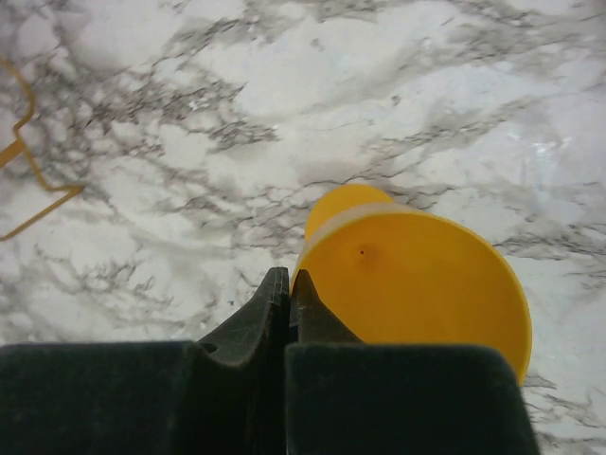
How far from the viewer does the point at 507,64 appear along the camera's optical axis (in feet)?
0.876

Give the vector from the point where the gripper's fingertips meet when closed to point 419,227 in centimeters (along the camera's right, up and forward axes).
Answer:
(5.7, 2.0, 1.7)

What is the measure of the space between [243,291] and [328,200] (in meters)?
0.150

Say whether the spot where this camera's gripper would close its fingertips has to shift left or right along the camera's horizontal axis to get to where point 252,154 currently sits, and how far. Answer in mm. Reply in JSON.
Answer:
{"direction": "left", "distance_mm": 43}

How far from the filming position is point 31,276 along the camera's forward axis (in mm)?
460

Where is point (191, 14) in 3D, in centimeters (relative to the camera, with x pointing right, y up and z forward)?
(-10.3, 19.4, 33.2)

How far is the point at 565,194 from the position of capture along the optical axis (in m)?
0.271

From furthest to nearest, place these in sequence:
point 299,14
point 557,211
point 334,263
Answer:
point 299,14, point 557,211, point 334,263

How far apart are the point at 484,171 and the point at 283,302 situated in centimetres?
23.9

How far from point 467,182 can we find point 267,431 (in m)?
0.269

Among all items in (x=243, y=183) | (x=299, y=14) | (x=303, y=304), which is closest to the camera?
(x=303, y=304)

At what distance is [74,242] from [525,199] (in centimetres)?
46.2

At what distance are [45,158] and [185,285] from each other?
0.719 feet

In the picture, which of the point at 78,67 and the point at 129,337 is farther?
the point at 129,337

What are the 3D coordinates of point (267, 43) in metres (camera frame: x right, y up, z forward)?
(-0.033, 0.160, 0.316)

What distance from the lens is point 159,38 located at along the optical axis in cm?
34.5

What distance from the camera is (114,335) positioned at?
43.7 cm

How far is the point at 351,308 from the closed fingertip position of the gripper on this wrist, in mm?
45

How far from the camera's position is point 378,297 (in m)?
0.182

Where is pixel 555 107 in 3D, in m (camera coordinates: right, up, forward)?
(0.179, 0.088, 0.263)

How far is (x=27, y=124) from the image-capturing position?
1.359 feet

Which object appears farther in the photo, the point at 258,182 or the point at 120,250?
the point at 120,250

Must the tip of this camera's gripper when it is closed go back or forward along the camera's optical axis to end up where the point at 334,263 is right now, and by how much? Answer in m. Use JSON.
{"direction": "forward", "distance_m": 0.032}

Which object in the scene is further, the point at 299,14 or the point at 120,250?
the point at 120,250

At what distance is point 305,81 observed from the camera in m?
0.313

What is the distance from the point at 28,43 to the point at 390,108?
390 mm

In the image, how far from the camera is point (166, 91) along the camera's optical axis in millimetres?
354
